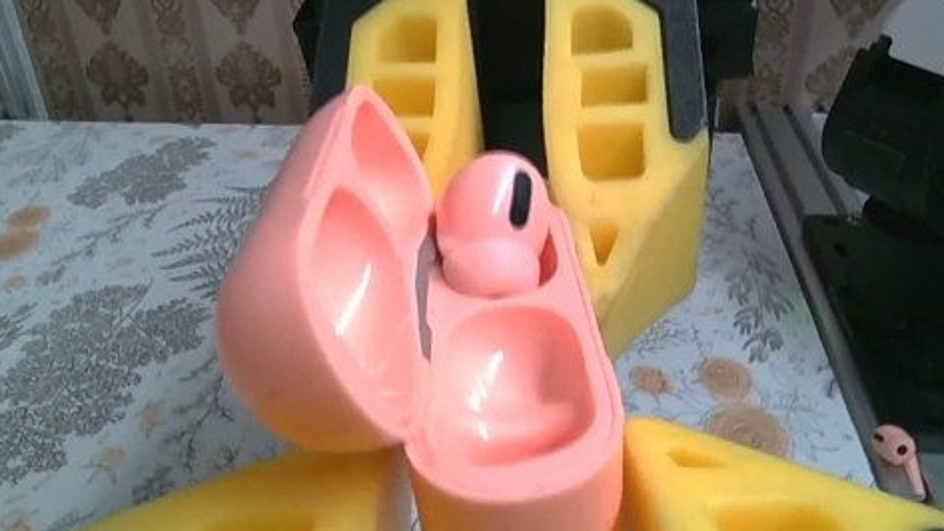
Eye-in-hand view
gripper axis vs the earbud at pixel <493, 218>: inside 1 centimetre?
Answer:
no
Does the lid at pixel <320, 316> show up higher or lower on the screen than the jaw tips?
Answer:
higher
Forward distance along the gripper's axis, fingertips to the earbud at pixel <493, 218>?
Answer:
about 0.6 inches
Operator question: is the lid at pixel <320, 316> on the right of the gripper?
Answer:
no
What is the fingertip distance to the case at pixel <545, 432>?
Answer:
about 0.7 inches
